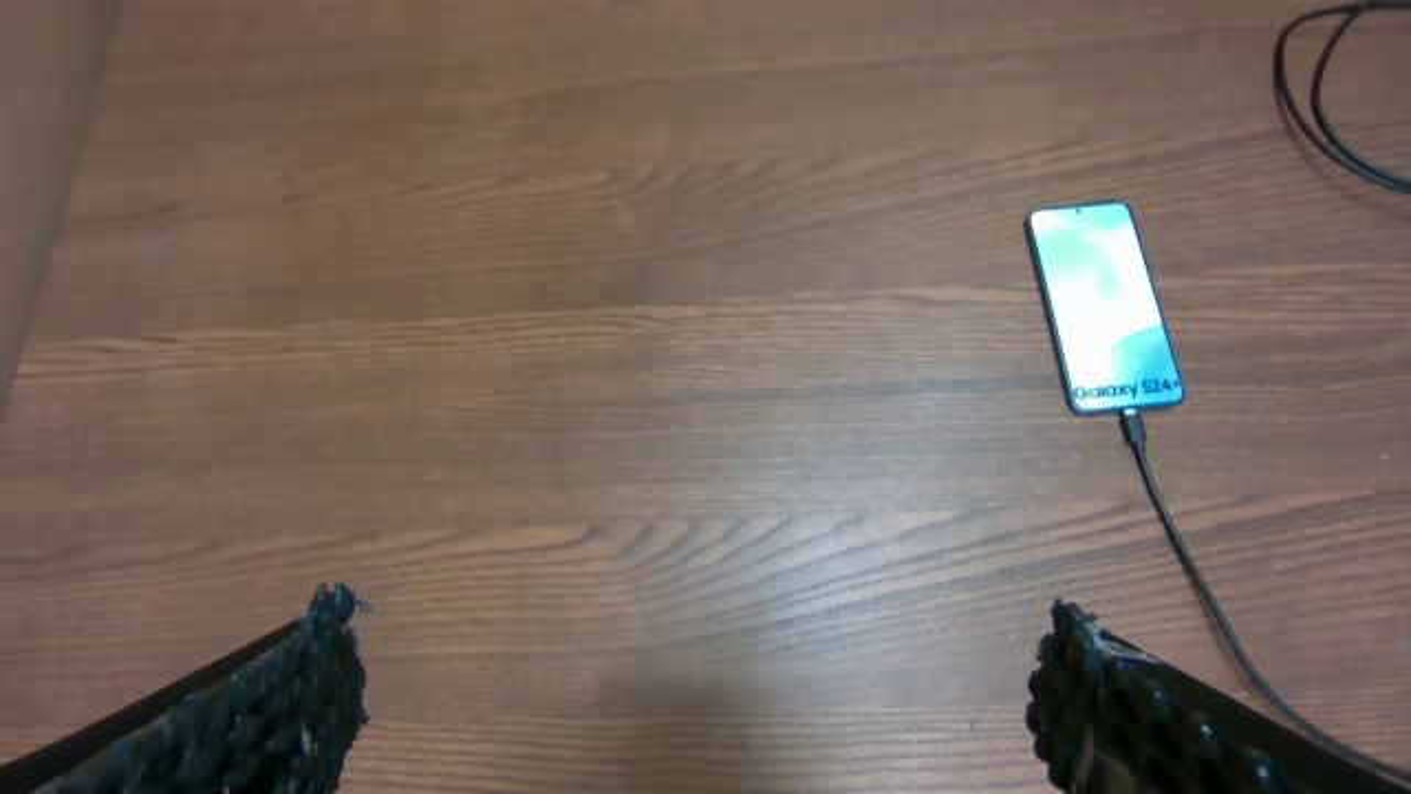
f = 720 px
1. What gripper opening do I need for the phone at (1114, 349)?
~7.7 centimetres
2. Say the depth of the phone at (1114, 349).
~49.4 centimetres
